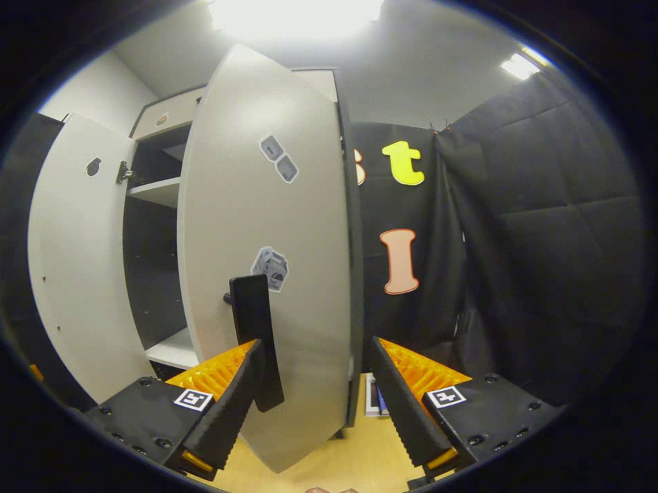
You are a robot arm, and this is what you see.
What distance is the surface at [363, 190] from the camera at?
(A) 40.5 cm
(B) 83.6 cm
(B)
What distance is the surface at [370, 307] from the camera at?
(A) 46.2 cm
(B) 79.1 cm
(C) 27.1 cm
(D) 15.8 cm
(B)
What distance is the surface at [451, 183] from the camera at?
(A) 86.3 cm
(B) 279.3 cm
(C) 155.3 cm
(A)
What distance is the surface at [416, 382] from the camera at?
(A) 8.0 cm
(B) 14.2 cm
(A)
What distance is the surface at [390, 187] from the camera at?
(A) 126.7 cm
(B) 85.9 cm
(B)
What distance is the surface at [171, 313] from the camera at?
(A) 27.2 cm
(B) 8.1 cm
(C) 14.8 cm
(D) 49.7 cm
(D)
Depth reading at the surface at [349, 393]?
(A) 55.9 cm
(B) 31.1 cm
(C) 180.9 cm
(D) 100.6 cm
(B)
